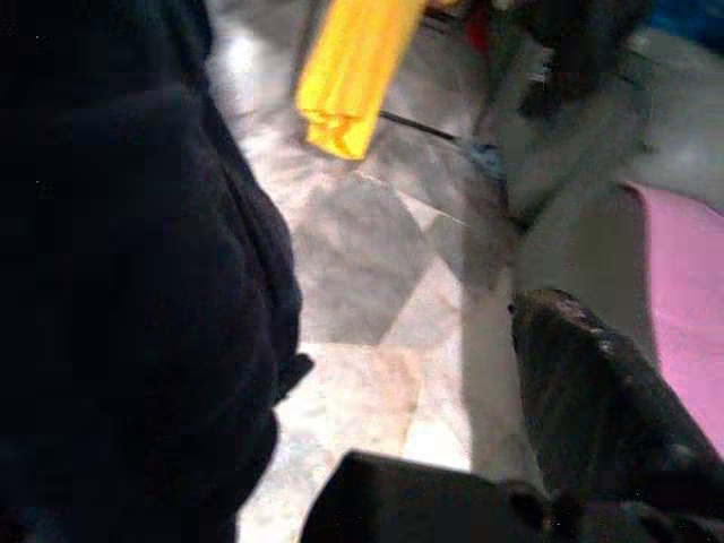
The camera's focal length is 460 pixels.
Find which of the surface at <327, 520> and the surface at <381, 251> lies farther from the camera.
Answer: The surface at <381, 251>.
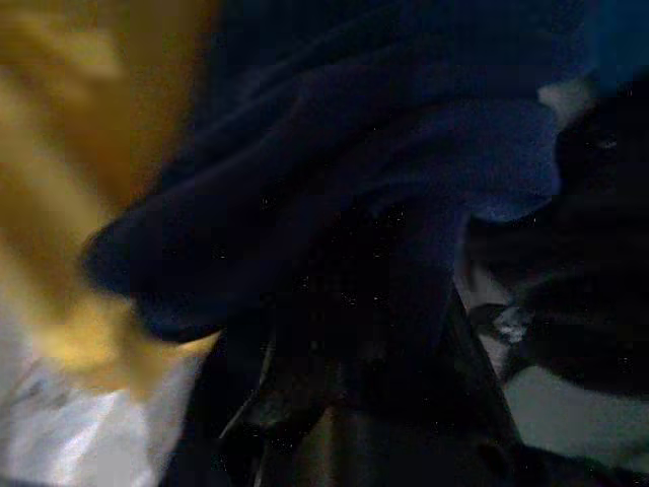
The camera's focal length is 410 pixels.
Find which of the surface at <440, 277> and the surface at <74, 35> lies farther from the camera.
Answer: The surface at <74, 35>.
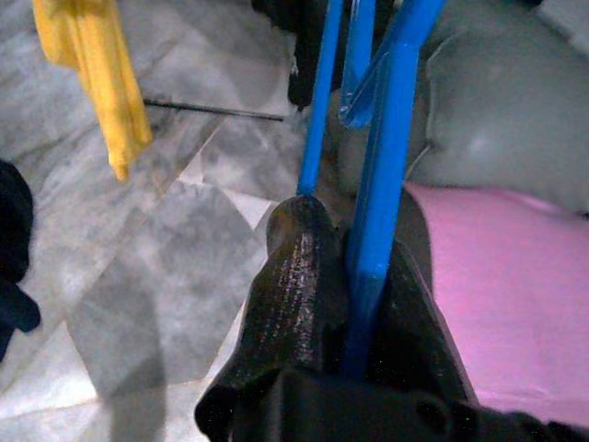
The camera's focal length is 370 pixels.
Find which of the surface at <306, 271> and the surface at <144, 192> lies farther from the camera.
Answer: The surface at <144, 192>.
